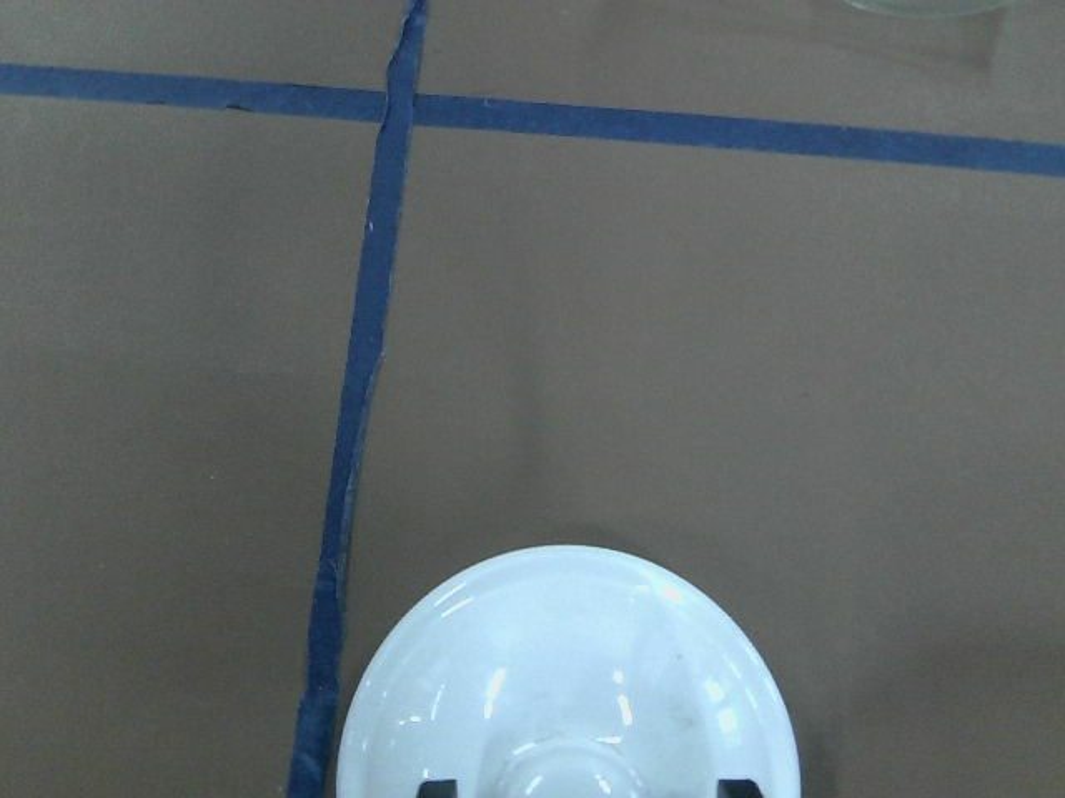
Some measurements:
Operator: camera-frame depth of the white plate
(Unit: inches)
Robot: 7.7
